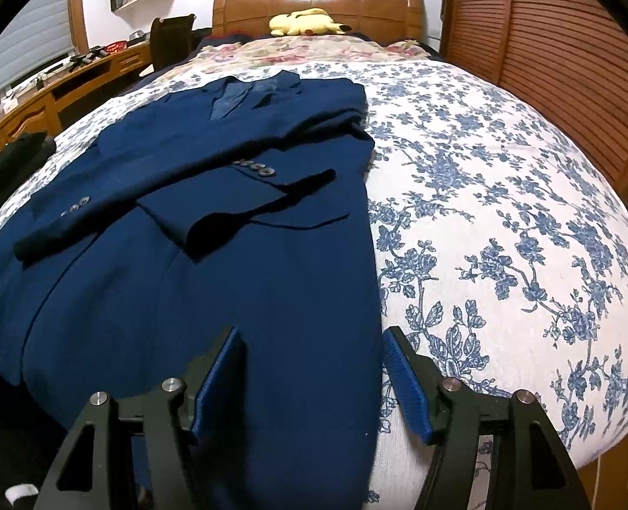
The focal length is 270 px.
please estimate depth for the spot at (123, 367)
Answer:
11.9cm.
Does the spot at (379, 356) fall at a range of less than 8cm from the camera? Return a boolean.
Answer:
False
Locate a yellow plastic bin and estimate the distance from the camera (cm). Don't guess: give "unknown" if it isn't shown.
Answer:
unknown
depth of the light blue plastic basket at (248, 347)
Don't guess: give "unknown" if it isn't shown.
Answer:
unknown
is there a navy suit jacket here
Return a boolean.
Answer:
True
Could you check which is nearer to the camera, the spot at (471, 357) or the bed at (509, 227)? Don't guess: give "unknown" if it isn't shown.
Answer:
The spot at (471, 357).
